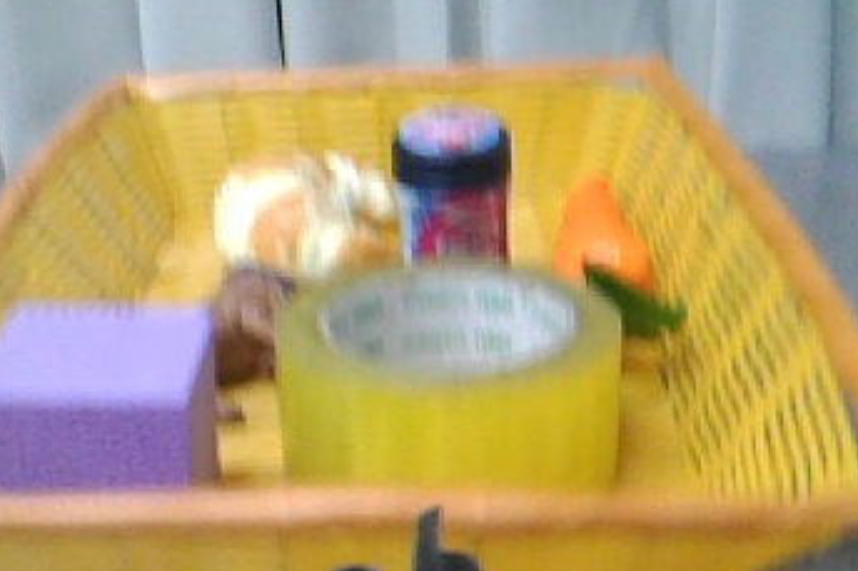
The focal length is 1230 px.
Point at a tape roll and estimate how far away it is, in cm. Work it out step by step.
Position in the image: (427, 375)
Opposite edges: (279, 369), (616, 378)
Span in the image = √((616 - 279)² + (378 - 369)²) = 337 px
True span ≈ 10.0 cm
Distance = focal length · true span / span in the image = 1230 · 10.0 / 337 = 36.5 cm
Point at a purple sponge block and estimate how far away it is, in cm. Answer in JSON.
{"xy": [88, 397], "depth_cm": 32.4}
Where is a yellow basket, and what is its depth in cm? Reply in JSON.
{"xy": [776, 437], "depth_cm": 34.8}
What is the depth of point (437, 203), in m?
0.48
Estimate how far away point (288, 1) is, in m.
0.74
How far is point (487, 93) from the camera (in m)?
0.62
